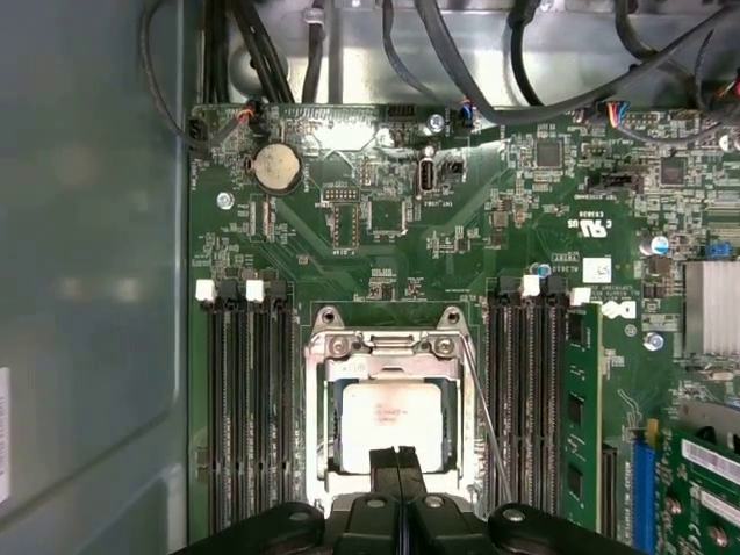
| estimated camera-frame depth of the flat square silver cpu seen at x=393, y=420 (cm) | 19.8 |
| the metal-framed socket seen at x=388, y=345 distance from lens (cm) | 20.1 |
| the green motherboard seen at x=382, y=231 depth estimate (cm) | 20.7 |
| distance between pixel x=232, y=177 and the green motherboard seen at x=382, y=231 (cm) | 7.1 |
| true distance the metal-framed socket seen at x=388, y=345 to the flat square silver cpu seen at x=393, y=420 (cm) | 3.2 |
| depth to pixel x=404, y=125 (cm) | 20.9 |
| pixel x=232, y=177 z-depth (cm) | 20.6 |
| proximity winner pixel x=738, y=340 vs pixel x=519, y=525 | pixel x=519, y=525 |
